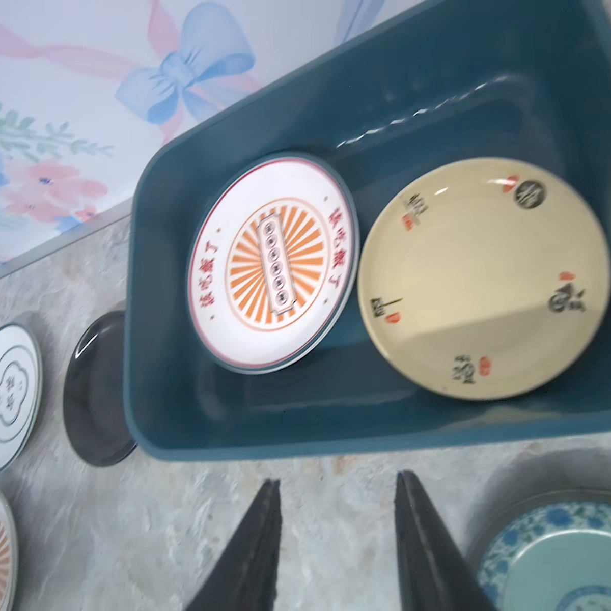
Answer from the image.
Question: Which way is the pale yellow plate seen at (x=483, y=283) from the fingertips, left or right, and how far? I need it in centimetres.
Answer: right by 10.1

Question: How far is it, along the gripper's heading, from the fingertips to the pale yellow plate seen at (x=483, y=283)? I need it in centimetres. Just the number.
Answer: 15.6

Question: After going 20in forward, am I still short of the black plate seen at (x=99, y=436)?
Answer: Nope.

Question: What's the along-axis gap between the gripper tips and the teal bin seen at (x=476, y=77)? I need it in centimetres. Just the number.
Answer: 23.5

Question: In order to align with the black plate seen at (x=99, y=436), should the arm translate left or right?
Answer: left

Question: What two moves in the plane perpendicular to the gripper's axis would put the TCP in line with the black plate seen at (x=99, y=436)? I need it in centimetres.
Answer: left by 25.7, then down by 19.6

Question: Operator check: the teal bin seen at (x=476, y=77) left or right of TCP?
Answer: right

